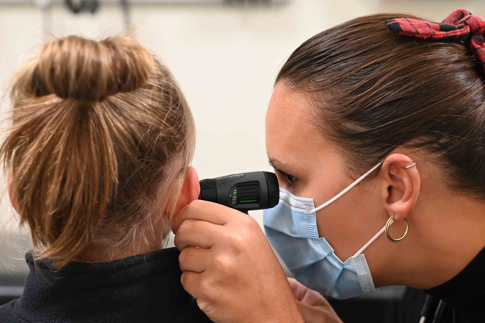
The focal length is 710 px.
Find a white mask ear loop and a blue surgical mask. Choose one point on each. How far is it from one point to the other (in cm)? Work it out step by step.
White mask ear loop: pixel (346, 189), depth: about 64.2 cm
Blue surgical mask: pixel (316, 248), depth: about 68.1 cm
Offset across the image: about 6.1 cm
Depth offset = 68.1 - 64.2 = 3.9 cm
Total distance = sqrt(offset across the image^2 + depth offset^2) = sqrt(6.1^2 + 3.9^2) = 7.2 cm
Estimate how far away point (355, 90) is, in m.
0.62
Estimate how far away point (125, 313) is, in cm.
53.5
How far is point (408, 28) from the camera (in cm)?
60.7
